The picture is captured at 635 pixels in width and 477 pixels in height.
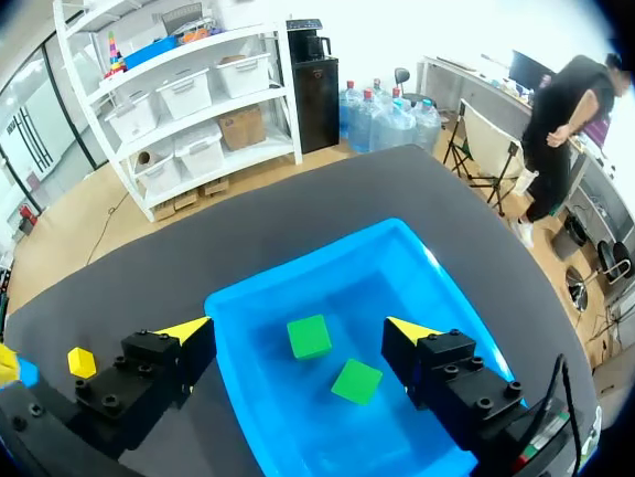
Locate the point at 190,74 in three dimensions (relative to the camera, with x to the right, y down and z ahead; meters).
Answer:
(-0.648, -0.857, 0.851)

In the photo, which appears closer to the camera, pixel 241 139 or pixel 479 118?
pixel 479 118

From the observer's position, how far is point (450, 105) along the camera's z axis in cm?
198.5

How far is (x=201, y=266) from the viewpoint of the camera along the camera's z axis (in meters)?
0.252

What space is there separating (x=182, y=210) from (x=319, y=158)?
1.010 m

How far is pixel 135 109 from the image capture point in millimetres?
794

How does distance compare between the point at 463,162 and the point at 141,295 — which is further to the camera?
the point at 463,162

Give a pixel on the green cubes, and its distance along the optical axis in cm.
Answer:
(355,381), 14.5 cm

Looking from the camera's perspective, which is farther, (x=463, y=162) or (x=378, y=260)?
(x=463, y=162)

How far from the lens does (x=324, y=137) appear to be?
1581mm

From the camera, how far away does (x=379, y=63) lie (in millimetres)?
1503

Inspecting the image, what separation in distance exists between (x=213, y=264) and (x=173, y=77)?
156.6 cm

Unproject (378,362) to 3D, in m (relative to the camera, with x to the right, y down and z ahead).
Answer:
(0.054, 0.108, 0.178)

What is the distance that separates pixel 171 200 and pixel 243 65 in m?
0.983

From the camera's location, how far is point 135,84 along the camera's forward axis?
936mm

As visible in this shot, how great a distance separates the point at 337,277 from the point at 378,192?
164 millimetres

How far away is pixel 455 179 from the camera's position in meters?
0.329

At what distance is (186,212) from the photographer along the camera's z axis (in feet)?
4.404
